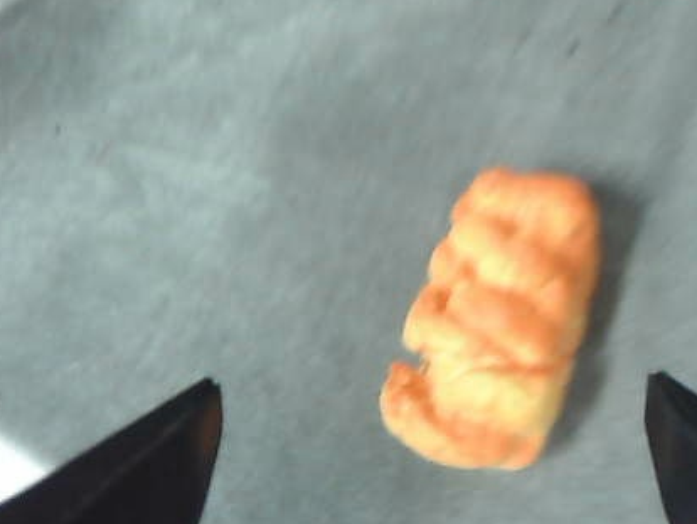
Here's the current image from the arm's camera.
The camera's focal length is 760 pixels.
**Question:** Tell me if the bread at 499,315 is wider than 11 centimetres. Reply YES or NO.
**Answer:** NO

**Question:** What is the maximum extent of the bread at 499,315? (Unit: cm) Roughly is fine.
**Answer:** 11

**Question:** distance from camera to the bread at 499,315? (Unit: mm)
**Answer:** 252

